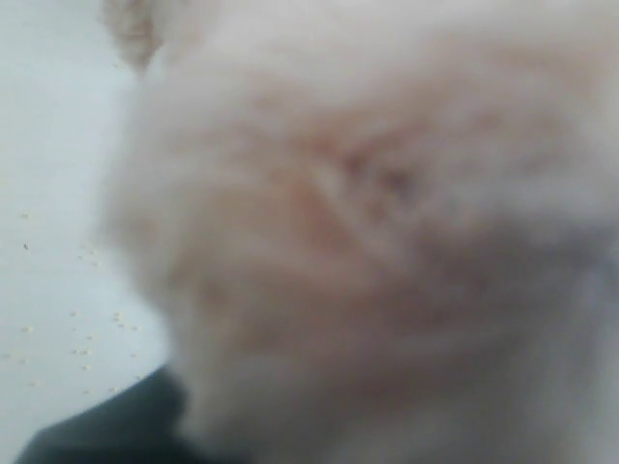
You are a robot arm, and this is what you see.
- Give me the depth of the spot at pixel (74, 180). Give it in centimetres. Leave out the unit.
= 20
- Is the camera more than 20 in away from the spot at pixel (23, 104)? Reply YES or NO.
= NO
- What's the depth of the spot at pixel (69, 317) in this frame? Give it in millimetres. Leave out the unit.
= 192
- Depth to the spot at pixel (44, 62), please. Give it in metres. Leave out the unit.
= 0.21
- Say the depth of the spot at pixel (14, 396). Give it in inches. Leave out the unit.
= 7
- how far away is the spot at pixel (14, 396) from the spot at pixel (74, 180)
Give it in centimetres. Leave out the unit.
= 9
